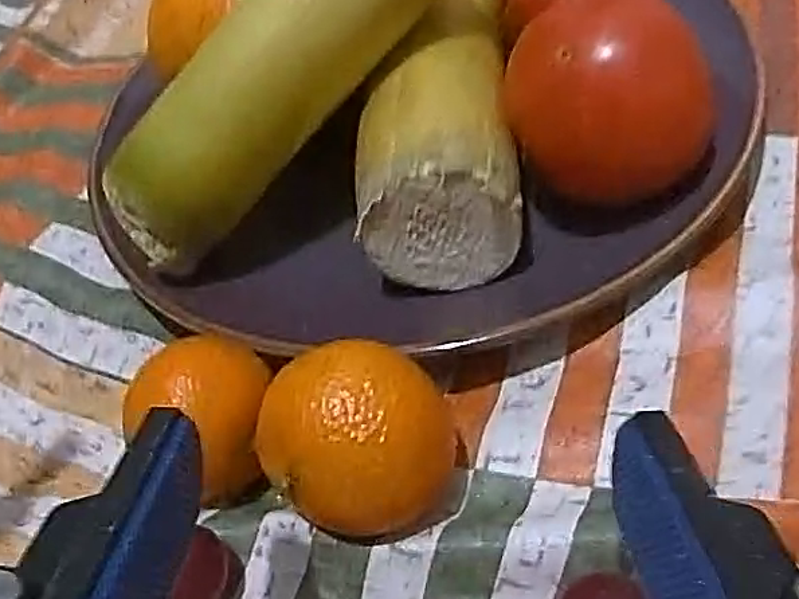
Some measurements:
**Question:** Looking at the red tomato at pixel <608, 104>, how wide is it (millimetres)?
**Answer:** Around 47 millimetres

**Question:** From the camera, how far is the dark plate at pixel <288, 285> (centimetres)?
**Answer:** Around 20.2 centimetres

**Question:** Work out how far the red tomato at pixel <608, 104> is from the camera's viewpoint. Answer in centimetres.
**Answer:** Around 17.0 centimetres

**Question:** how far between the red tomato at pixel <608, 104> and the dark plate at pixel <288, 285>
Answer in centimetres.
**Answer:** Around 8.8 centimetres

